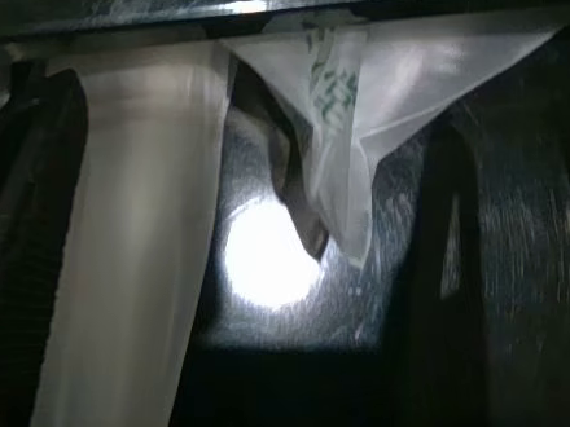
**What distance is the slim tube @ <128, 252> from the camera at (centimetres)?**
around 15.6 cm

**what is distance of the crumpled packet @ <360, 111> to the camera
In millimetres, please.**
around 156 mm

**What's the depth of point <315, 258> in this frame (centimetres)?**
around 18.3 cm

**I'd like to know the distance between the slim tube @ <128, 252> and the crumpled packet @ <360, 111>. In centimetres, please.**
around 5.0 cm

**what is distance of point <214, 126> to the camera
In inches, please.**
around 6.4 in

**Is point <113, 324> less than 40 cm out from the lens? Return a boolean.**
true

